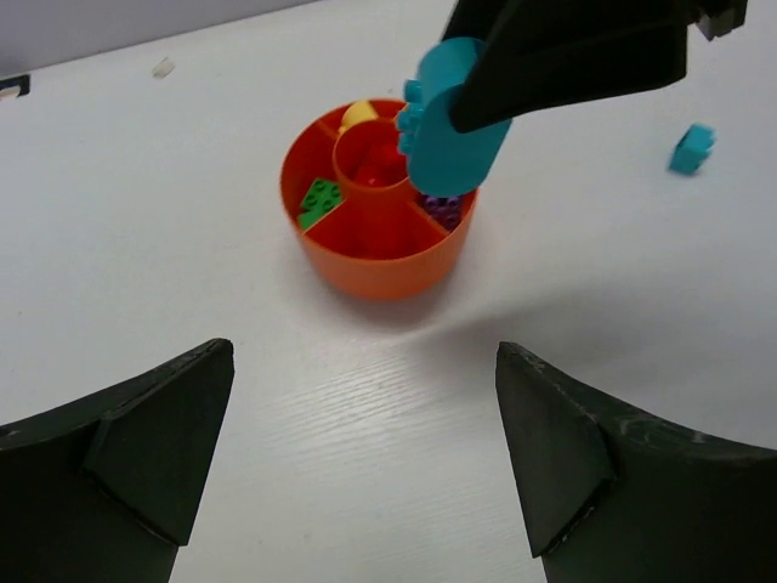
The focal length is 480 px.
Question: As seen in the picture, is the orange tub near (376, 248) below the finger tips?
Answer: No.

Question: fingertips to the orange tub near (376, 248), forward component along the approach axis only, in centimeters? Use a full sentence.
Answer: Depth-wise, along the approach, the orange tub near (376, 248) lies in front of the fingers by 20 cm.

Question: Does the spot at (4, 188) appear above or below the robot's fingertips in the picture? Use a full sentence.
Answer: The spot at (4, 188) appears above the robot's fingertips in the picture.

